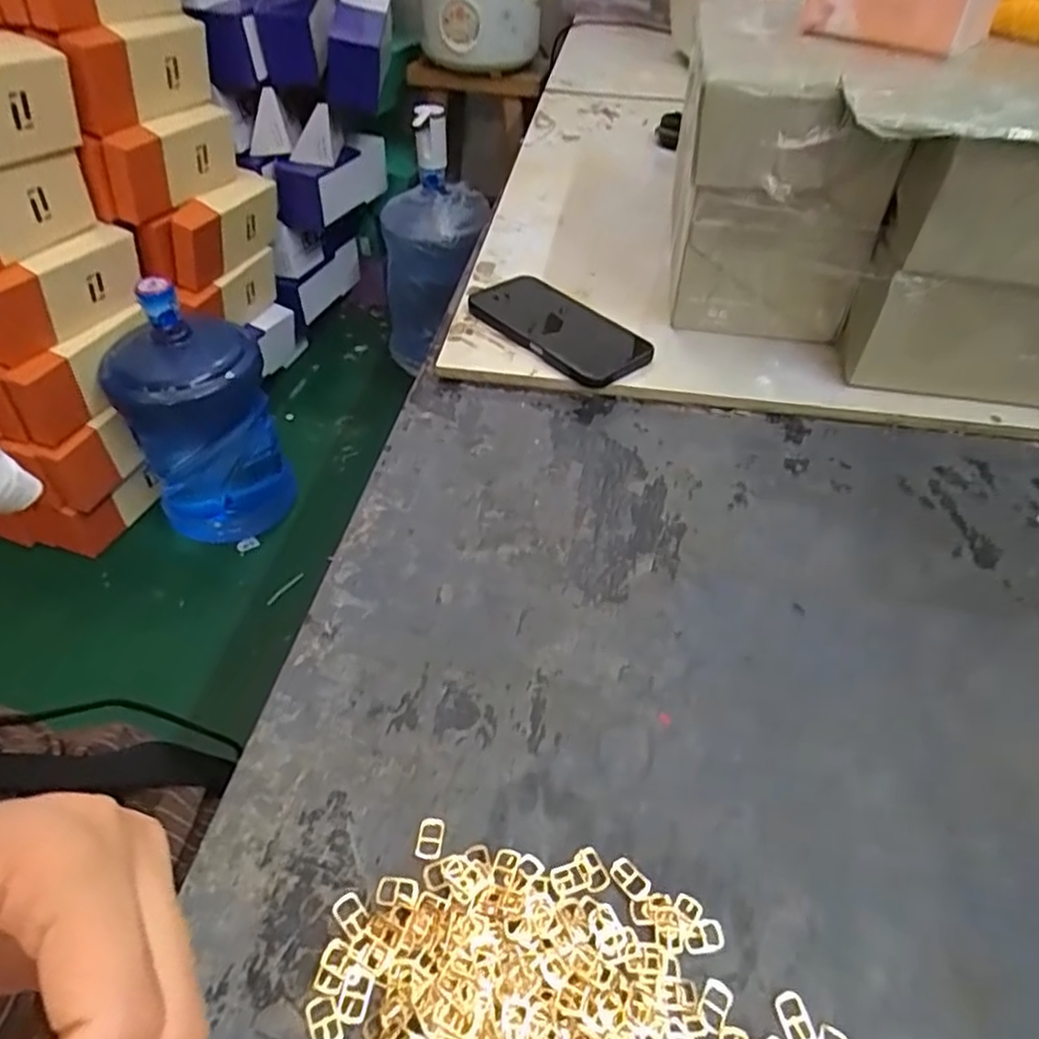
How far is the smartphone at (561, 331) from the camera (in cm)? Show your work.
Edges: (480, 289), (630, 374)
Real span across the line of sight ≈ 15.1 cm
Span in pixels = √((630 − 480)² + (374 − 289)²) = 172 px
Focal length ≈ 680 px
Depth = focal length × real span ÷ span in pixels = 680 × 15.1 ÷ 172 = 59.7 cm
